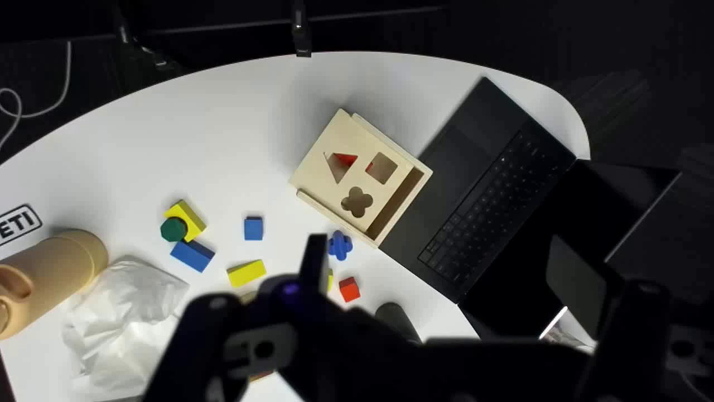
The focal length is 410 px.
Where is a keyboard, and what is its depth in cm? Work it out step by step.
Position in the image: (499, 204)
Edge pixels: (440, 275), (553, 138)
Size in the image = √((553 - 440)² + (275 - 138)²) = 178 px
True size ≈ 31.6 cm
Distance from the camera = focal length · true size / size in the image = 410 · 31.6 / 178 = 72.8 cm
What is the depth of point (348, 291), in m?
0.717
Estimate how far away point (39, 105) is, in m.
1.333
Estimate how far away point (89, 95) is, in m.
1.351
